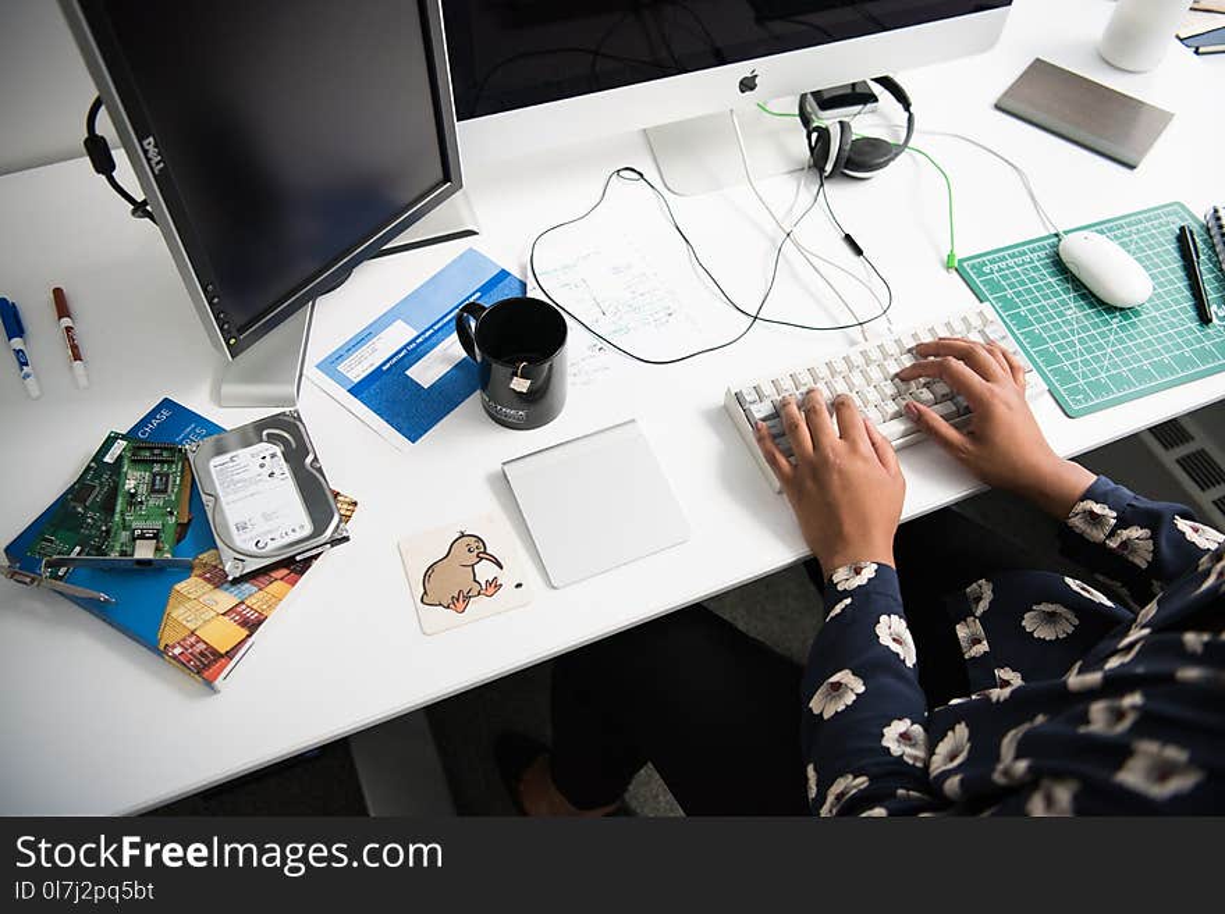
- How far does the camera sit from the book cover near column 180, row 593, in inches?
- 34 in.
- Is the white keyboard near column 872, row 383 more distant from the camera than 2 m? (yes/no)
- No.
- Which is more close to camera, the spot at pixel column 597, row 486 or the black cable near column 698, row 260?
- The spot at pixel column 597, row 486.
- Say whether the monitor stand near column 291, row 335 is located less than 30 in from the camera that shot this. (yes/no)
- No.
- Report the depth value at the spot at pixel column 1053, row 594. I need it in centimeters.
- 92 cm.
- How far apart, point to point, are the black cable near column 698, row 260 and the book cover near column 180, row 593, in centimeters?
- 56 cm.
